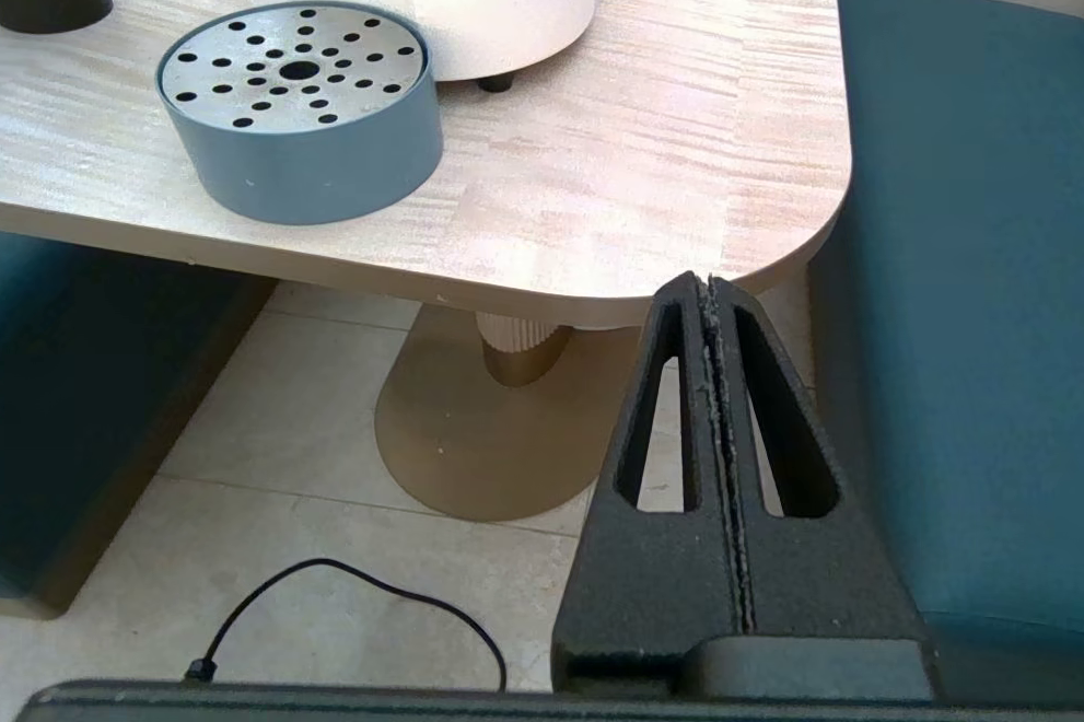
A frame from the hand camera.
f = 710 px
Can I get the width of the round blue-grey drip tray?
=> About 11.2 cm.
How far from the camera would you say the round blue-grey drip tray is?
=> About 30.4 cm.
